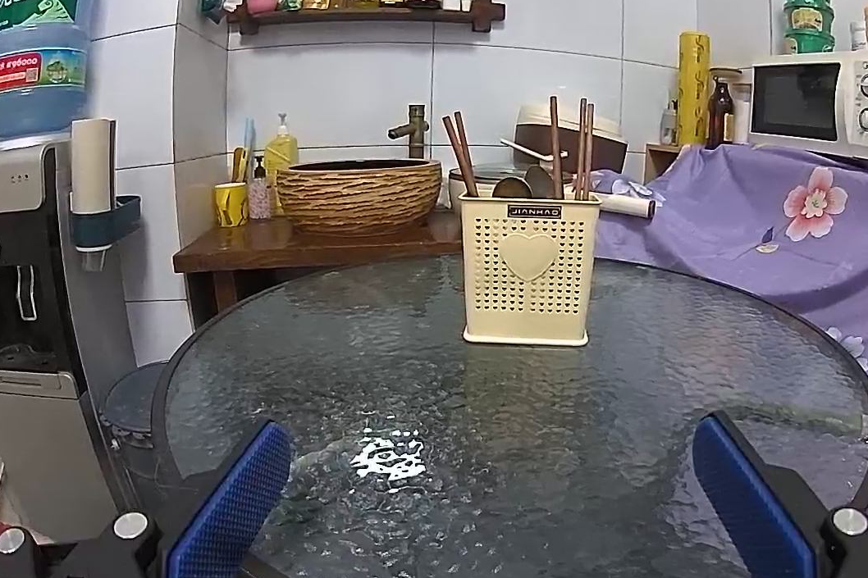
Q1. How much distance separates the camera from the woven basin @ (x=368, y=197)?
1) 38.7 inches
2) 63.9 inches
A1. 1

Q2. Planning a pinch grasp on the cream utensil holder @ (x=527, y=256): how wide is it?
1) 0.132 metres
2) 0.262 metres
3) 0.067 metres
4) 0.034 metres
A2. 1

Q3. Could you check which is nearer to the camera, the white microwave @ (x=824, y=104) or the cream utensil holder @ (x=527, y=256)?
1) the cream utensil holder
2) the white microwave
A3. 1

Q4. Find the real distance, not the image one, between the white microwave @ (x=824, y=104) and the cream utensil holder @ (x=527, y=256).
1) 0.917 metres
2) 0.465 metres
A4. 1

